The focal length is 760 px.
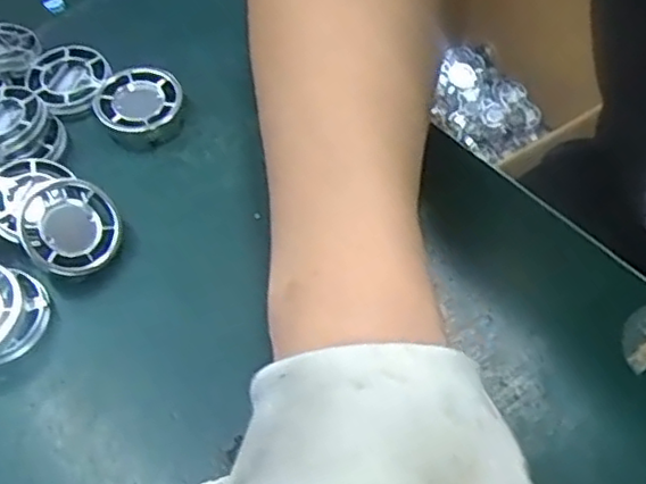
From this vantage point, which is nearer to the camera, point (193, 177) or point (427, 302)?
point (427, 302)

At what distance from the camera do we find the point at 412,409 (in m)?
0.188

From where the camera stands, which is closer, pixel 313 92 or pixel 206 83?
pixel 313 92

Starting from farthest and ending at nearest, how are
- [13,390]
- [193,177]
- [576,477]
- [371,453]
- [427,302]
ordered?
[193,177] > [13,390] > [576,477] > [427,302] > [371,453]

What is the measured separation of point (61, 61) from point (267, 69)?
0.397ft

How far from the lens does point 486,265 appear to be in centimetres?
30.1

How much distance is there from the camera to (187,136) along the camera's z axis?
0.336m

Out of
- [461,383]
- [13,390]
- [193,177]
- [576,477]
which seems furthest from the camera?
[193,177]

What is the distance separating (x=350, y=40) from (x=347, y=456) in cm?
15.9

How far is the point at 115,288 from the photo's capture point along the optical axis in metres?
0.300

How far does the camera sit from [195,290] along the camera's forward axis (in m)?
0.307

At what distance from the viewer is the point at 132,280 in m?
0.302

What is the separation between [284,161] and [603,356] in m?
0.134

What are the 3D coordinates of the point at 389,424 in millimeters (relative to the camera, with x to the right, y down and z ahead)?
(16, 44, 184)

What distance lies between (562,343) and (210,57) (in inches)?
7.94

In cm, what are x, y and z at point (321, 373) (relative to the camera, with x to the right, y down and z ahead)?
(0.0, 3.5, 20.0)

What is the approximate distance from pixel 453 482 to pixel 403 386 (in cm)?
2.7

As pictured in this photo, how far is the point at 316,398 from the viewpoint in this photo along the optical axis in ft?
0.642

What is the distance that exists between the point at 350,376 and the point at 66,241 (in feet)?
0.483

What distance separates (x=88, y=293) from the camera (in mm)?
297

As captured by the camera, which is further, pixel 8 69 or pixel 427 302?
pixel 8 69

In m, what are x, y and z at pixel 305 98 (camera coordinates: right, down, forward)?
(-0.006, -0.050, 0.265)

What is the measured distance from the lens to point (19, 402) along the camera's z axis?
285 mm
